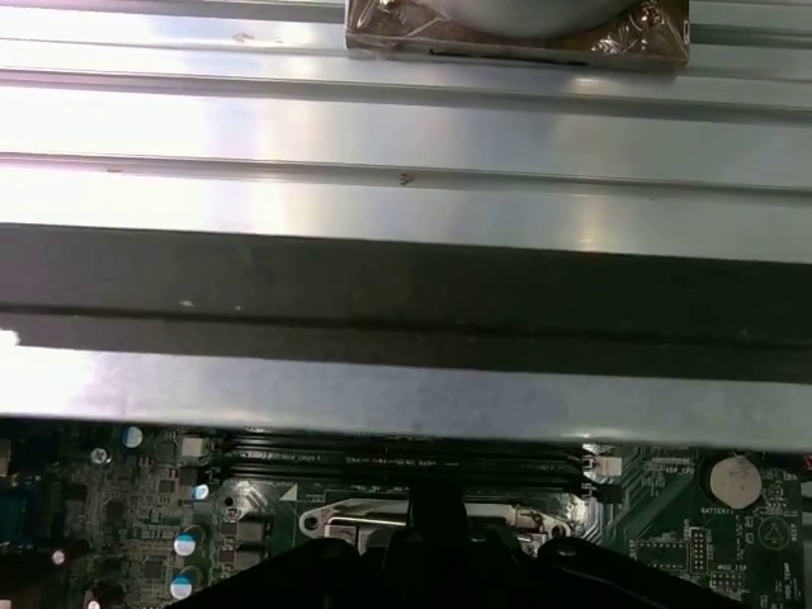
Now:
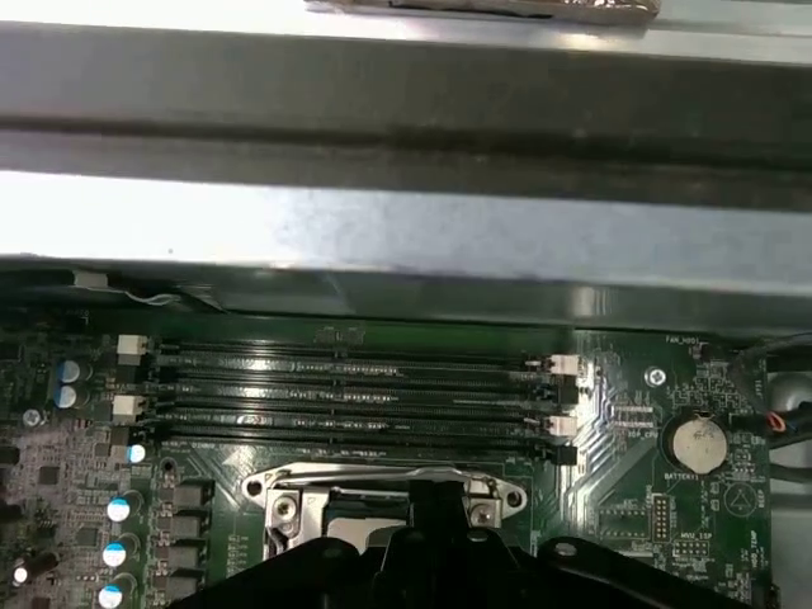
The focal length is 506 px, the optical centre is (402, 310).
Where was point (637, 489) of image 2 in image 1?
[675, 523]
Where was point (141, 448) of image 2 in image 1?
[205, 487]
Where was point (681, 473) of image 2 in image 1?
[717, 508]
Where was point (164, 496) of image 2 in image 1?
[225, 531]
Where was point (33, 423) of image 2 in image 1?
[100, 461]
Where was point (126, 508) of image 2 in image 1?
[191, 544]
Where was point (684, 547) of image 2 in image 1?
[720, 578]
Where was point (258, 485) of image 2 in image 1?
[314, 520]
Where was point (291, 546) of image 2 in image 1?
hidden
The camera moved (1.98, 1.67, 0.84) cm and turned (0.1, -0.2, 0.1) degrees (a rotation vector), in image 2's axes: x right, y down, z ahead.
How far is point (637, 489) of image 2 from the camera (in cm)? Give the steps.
In image 1: (675, 523)
Lens distortion: small
Without the rotation = (675, 523) rotated by (-0.1, 0.2, -0.1) degrees = (678, 524)
Parallax in x = 678 - 637 = 41 px
Pixels from centre = 678 - 402 = 276 px
Depth = (focal length * move right - pixels from centre * move ahead) / parallax = (506 * 1.98 - 276 * 0.84) / 41 = (1001.88 - 231.84) / 41 = 770.04 / 41 = 18.8 cm
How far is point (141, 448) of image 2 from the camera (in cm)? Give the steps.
In image 1: (205, 487)
Lens distortion: small
Without the rotation = (205, 487) rotated by (-0.1, 0.2, -0.1) degrees = (207, 488)
Parallax in x = 207 - 141 = 66 px
Pixels from centre = 207 - 402 = -195 px
Depth = (focal length * move right - pixels from centre * move ahead) / parallax = (506 * 1.98 - (-195) * 0.84) / 66 = (1001.88 - (-163.8)) / 66 = 1165.68 / 66 = 17.7 cm
